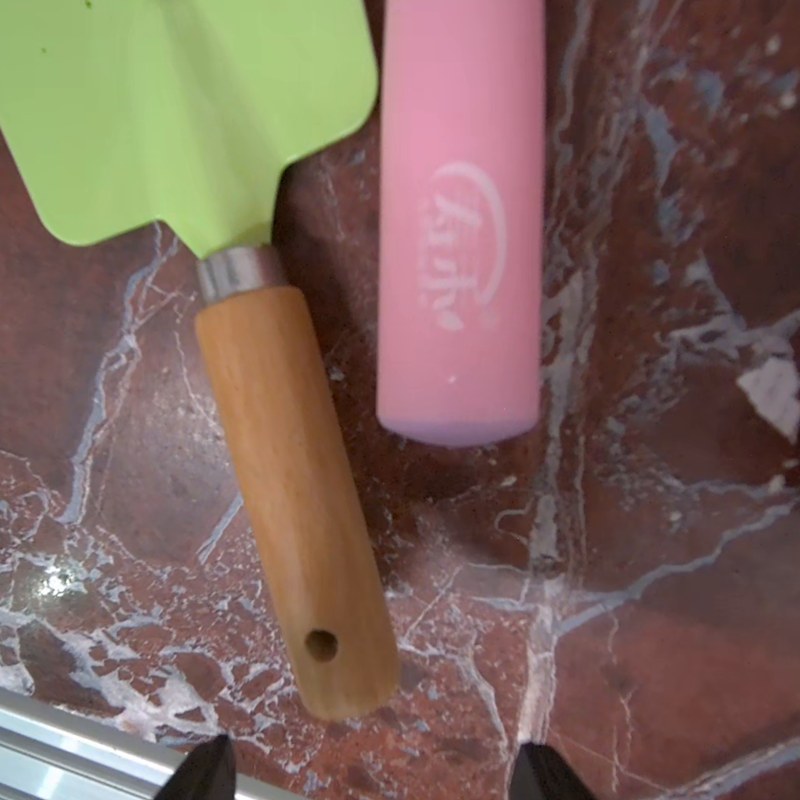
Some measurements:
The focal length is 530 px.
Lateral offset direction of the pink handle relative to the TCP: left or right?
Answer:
right
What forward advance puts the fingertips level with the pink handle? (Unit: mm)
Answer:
~14 mm
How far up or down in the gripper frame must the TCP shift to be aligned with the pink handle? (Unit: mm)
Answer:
82 mm up
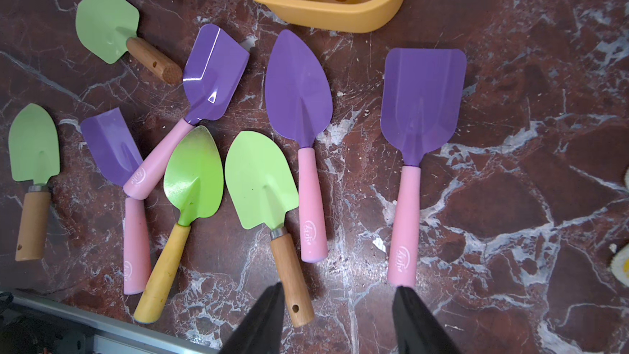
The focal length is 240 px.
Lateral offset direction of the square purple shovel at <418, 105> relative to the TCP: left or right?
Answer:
right
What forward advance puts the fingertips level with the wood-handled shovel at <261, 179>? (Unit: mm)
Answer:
~167 mm
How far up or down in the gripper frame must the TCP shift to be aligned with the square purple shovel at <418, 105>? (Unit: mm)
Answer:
28 mm up
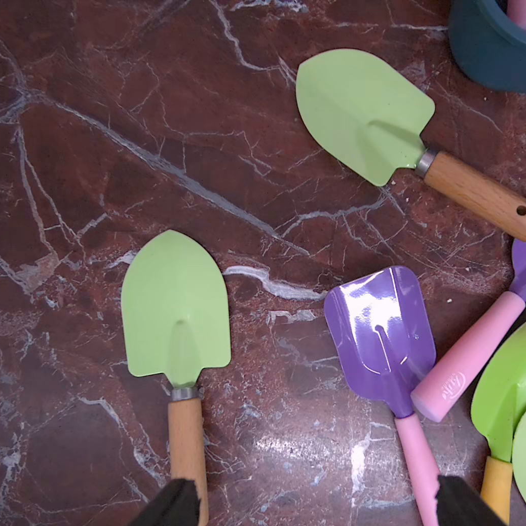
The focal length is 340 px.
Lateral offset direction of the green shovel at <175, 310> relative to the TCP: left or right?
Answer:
left
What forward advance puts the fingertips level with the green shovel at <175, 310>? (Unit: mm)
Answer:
~156 mm
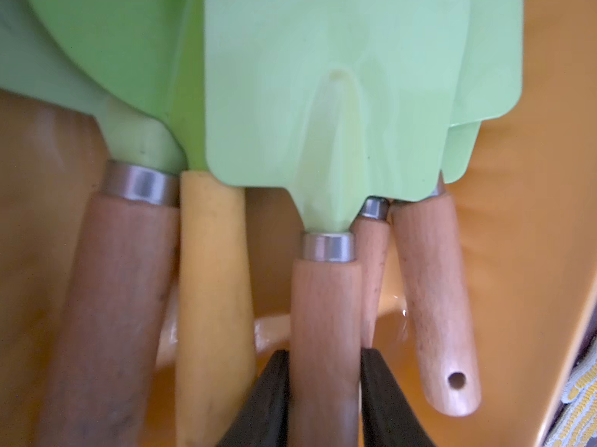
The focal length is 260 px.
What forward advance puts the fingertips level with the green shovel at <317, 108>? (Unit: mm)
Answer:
~8 mm
